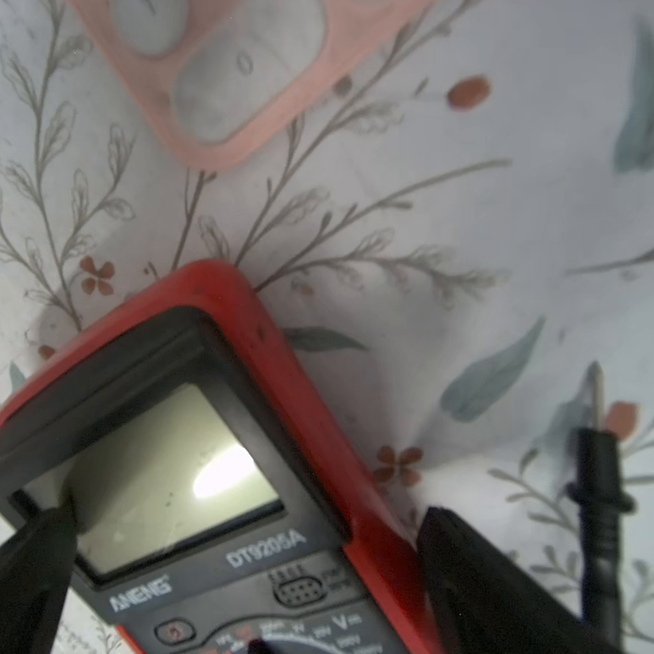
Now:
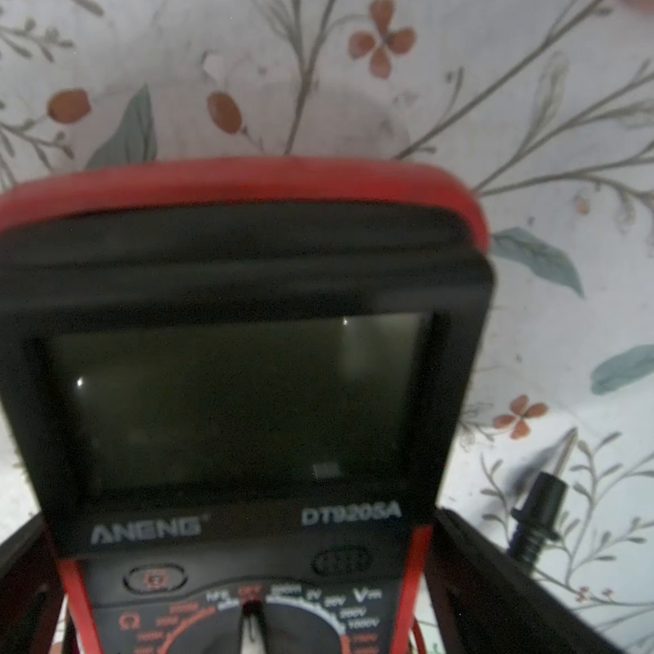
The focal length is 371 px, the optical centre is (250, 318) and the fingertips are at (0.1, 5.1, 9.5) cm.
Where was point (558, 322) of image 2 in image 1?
[362, 377]
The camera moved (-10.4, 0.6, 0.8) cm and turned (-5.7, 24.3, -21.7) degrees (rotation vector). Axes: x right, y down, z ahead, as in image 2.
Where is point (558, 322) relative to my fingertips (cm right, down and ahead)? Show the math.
Same point in image 1: (362, 377)
Lens distortion: small
Without the rotation = (362, 377) rotated by (5.7, -24.3, 21.7) degrees = (183, 346)
Parallax in x = 183 − 558 = -375 px
Pixels from centre = 183 − 250 = -67 px
Depth = (focal length × move right − pixels from centre × move ahead) ÷ parallax = (371 × (-10.4) − (-67) × 0.8) ÷ (-375) = (-3858.4 − (-53.6)) ÷ (-375) = -3804.8 ÷ (-375) = 10.1 cm
Right of the camera = (x − centre x) × depth ÷ focal length = (558 − 250) × 10.1 ÷ 371 = 8.4 cm
Down from the camera = (y − centre y) × depth ÷ focal length = (322 − 318) × 10.1 ÷ 371 = 0.1 cm
Offset = (right, down, depth) − fingertips = (8.4, 0.1, 10.1) − (0.1, 5.1, 9.5) = (8.3, -5.0, 0.6) cm
Would the fingertips close on that exact spot? no
